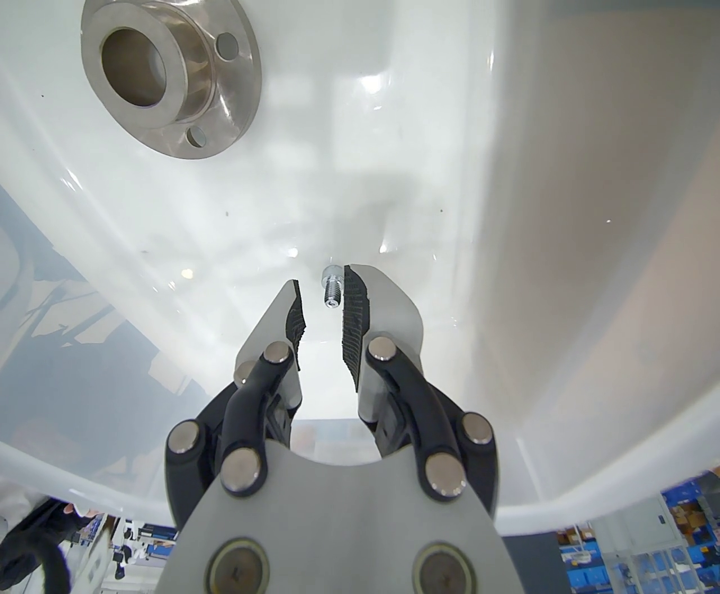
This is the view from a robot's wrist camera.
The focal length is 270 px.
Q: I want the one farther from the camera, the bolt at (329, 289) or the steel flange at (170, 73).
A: bolt
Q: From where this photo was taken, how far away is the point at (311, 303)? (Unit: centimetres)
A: 15.8
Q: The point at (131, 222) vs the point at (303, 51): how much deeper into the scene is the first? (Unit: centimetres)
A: 4.6
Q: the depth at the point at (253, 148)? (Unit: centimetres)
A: 10.2
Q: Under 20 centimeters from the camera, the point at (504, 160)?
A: yes
